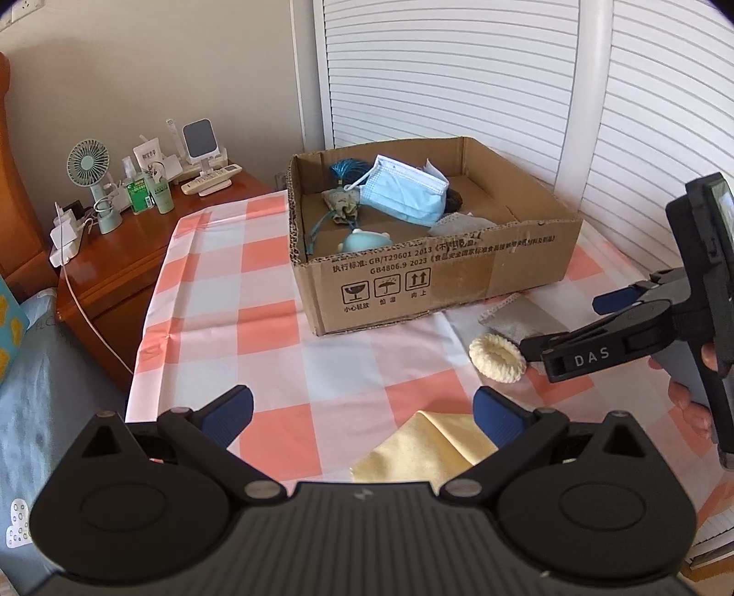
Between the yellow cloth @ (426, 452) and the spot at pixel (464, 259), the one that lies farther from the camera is the spot at pixel (464, 259).
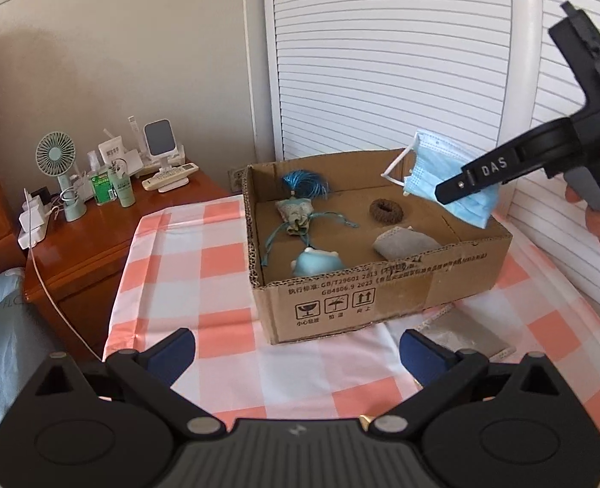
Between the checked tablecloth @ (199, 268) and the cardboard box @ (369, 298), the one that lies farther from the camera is the checked tablecloth.
